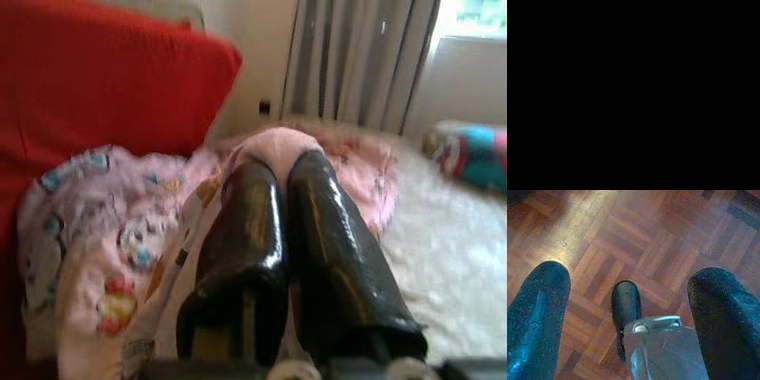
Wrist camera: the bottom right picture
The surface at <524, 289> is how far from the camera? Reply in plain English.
The range from the camera to the surface at <524, 289> is 7.4 cm.

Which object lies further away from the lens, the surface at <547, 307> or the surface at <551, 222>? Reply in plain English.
Ranking the surface at <547, 307> and the surface at <551, 222> by depth, the farther comes out as the surface at <551, 222>.

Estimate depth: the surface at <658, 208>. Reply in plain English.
From the lens, the surface at <658, 208> is about 66.0 cm away.

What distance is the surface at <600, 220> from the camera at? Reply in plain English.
The surface at <600, 220> lies at roughly 64.4 cm from the camera.

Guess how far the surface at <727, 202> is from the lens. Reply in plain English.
The photo places the surface at <727, 202> at a depth of 68.4 cm.

